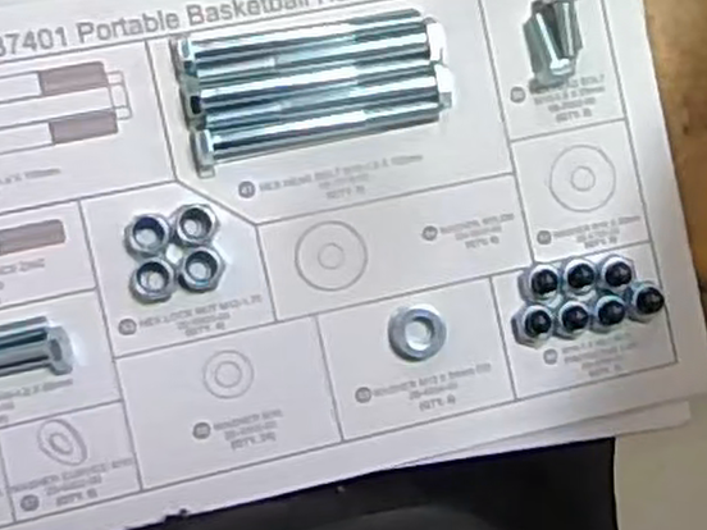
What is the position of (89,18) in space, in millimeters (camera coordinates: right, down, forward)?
(-111, -104, 404)

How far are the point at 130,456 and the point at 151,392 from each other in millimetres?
28

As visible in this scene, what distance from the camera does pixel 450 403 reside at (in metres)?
0.419

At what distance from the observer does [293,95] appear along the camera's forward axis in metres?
0.408

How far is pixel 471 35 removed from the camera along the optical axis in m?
0.419

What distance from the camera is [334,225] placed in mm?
417

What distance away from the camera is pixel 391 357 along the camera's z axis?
417 millimetres

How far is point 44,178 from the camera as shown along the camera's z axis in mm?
402

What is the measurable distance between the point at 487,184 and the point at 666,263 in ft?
0.300

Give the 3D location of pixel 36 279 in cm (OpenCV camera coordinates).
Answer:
(-13.2, 0.6, 40.3)

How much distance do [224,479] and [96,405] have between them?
62 millimetres

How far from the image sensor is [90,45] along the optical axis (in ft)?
1.327

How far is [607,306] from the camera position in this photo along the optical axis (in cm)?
41.2

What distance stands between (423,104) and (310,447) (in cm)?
15.8

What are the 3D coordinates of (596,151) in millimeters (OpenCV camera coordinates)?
(111, -52, 425)

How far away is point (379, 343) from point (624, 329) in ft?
0.372

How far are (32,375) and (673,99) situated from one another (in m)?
0.315

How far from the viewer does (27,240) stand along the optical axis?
0.402 meters
